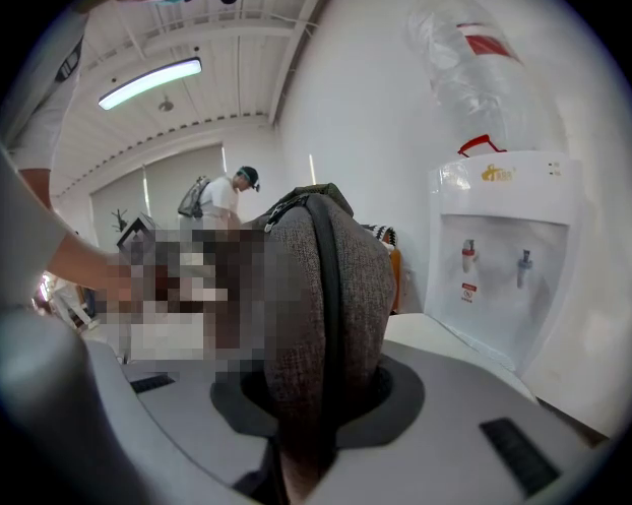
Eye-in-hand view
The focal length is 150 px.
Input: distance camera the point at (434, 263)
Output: The range from the camera to the point at (434, 263) is 29.6 cm.
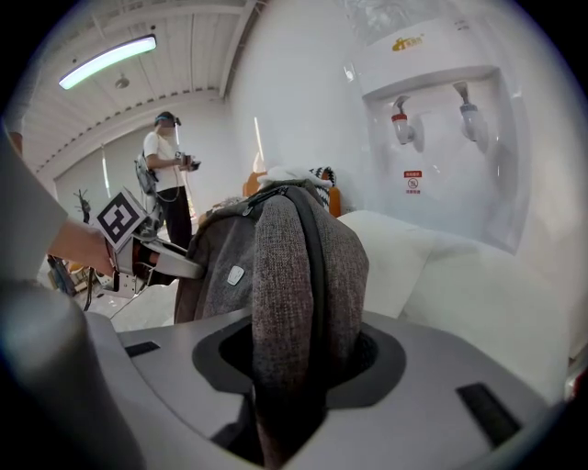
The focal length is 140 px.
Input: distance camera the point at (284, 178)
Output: The range from the camera to the point at (284, 178) is 56.9 cm.
